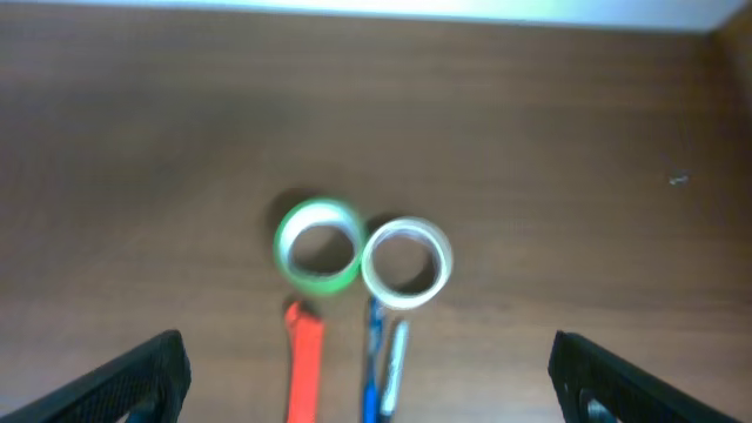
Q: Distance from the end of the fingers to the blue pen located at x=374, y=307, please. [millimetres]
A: 320 mm
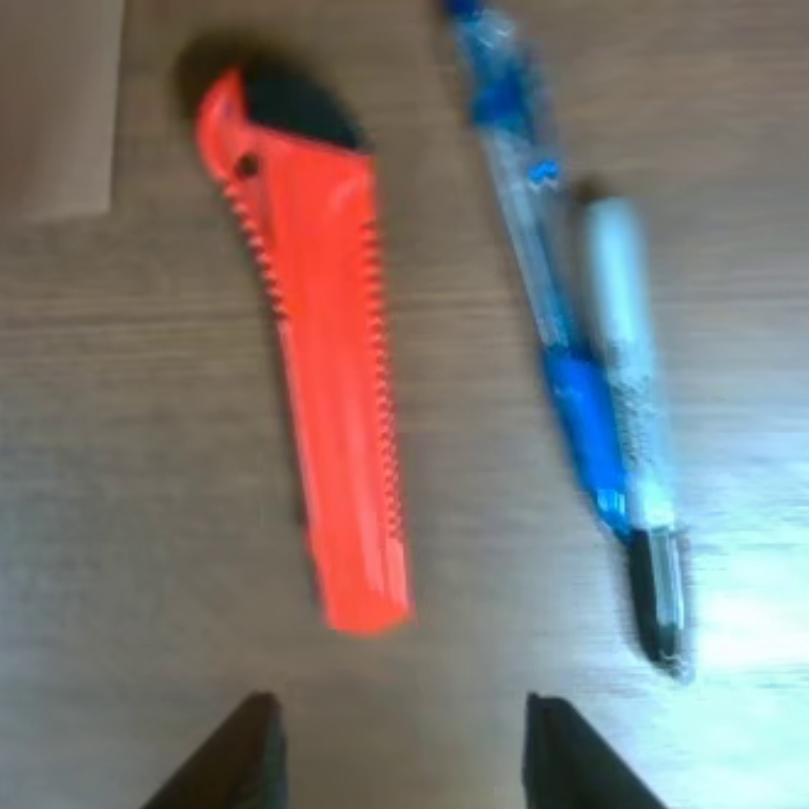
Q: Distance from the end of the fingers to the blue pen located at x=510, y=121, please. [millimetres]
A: 142 mm
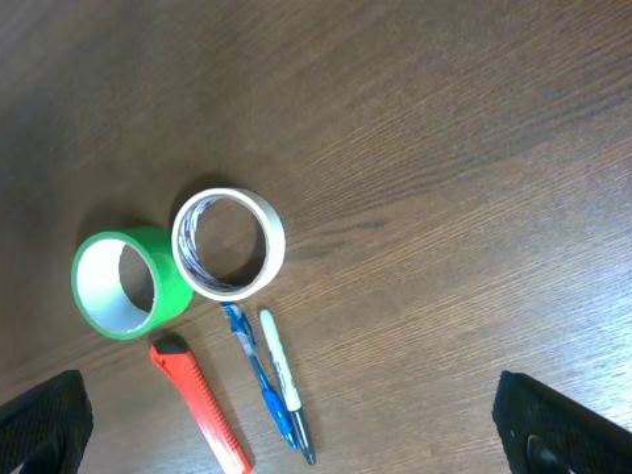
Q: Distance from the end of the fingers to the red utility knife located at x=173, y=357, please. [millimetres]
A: 311 mm
